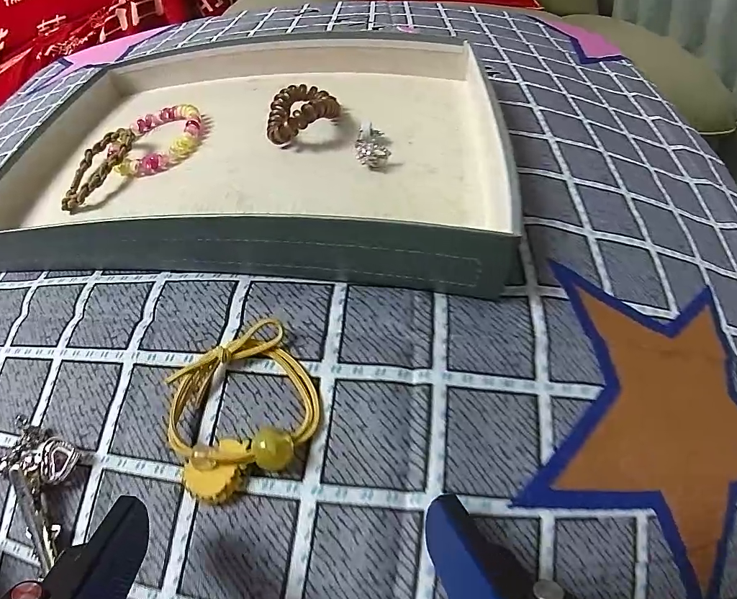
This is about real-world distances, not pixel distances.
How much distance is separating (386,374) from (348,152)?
0.431 feet

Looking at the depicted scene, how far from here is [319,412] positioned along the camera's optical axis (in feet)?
0.465

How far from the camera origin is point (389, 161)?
225 mm

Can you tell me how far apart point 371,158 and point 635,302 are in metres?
0.143

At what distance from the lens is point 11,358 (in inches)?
6.15

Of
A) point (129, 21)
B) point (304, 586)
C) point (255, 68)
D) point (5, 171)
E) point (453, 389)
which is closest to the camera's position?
point (304, 586)

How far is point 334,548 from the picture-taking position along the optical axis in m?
0.115

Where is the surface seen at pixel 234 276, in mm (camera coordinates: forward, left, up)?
(180, 55, 10)

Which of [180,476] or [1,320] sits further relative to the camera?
[1,320]

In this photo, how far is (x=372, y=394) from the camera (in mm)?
147

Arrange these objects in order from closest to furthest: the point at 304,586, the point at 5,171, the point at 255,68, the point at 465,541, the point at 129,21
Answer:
the point at 465,541 < the point at 304,586 < the point at 5,171 < the point at 255,68 < the point at 129,21

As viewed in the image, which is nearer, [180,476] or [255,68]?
[180,476]

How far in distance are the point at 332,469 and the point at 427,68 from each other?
280 millimetres

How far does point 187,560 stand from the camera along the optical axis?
4.36 inches

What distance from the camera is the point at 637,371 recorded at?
6.09 inches

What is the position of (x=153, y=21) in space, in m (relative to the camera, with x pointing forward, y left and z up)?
(0.756, 0.419, 0.644)

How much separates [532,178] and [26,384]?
26.8 centimetres

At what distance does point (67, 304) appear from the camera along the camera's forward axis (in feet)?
0.567

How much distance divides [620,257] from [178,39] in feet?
1.561

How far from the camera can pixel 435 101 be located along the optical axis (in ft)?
0.892

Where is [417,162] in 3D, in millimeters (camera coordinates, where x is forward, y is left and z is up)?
(225, -28, 72)

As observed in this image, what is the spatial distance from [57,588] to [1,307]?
0.191 meters

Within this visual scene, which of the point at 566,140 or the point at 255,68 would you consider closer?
the point at 566,140
